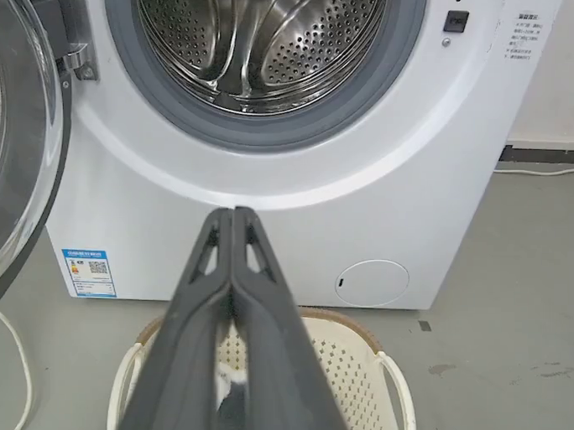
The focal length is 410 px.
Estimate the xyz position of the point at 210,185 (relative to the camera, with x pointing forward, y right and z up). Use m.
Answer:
(0.552, -0.106, 0.040)

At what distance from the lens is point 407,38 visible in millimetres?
450

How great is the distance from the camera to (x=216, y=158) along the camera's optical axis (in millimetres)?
529

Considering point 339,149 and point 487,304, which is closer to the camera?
point 339,149

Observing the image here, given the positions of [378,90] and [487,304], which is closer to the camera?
[378,90]

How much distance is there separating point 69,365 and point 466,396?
59.3cm

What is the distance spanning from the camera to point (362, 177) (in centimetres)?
54.6

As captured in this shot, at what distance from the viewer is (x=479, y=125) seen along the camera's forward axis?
49.9cm

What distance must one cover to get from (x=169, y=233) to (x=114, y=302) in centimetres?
21.6

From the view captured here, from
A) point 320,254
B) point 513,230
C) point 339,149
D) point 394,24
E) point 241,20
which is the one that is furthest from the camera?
point 513,230

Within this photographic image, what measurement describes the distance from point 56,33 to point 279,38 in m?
0.451

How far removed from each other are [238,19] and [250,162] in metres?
0.370

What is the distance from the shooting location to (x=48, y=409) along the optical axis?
1.792 ft

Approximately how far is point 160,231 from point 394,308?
0.405 m

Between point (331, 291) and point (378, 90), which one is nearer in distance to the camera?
point (378, 90)

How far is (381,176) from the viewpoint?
538mm

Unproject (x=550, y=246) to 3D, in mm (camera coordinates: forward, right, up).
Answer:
(919, 555, -65)

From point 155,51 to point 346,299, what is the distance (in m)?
0.474

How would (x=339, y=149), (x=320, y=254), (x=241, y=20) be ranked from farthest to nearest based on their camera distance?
1. (x=241, y=20)
2. (x=320, y=254)
3. (x=339, y=149)

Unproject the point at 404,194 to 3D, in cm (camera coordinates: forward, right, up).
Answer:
(55.7, 15.3, 2.8)

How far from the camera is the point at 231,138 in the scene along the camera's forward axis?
1.692 ft

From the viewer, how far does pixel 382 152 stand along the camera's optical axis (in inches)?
21.05

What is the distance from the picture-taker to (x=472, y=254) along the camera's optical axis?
2.899ft
